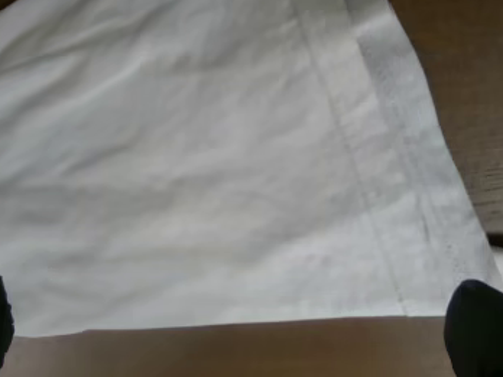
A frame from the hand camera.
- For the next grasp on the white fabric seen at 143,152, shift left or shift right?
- left
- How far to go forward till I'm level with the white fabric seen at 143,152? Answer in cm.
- 14.8 centimeters
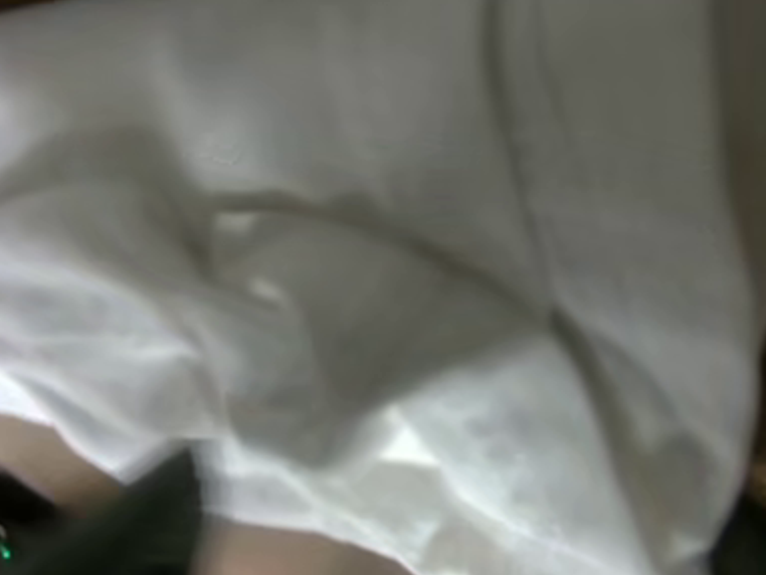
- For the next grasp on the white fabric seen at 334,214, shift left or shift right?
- left
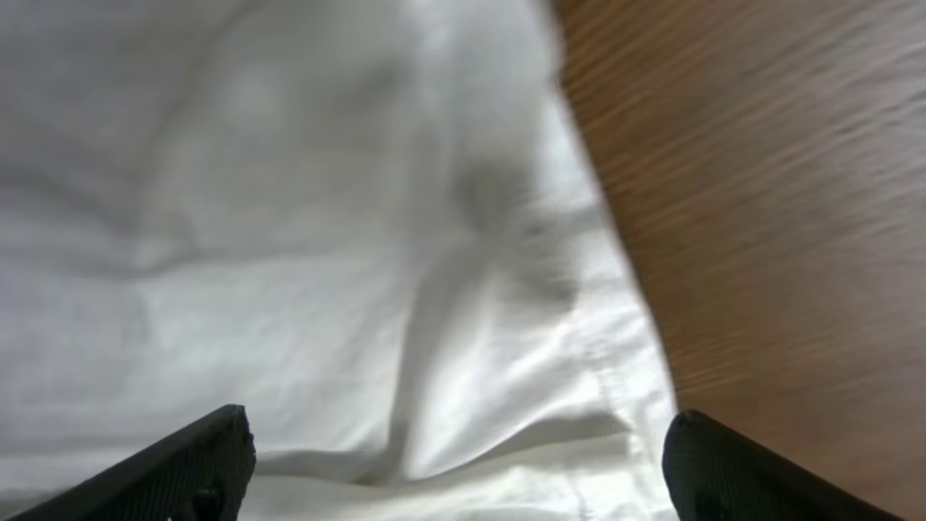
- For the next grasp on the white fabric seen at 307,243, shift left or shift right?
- left
